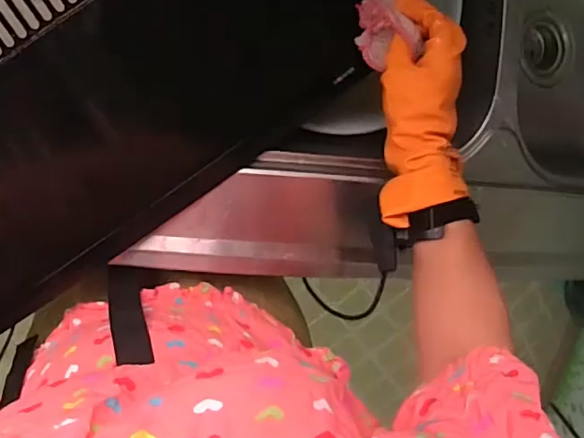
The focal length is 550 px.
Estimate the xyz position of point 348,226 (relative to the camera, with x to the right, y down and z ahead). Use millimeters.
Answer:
(66, 9, 631)

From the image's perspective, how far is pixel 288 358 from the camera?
0.332 metres

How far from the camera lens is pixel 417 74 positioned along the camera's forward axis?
0.465 metres

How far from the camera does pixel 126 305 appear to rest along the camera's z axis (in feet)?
1.622

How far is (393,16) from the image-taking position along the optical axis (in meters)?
0.478

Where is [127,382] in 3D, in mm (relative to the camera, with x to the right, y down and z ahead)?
(-100, 106, 329)

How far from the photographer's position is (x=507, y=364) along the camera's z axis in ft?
1.098

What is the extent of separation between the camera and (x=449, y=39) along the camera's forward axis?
1.492ft

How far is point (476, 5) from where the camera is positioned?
58.0cm

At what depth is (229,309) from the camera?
53.5cm

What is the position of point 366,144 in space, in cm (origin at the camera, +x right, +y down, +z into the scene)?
(7.9, -7.5, 57.0)

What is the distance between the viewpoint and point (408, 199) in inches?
17.91
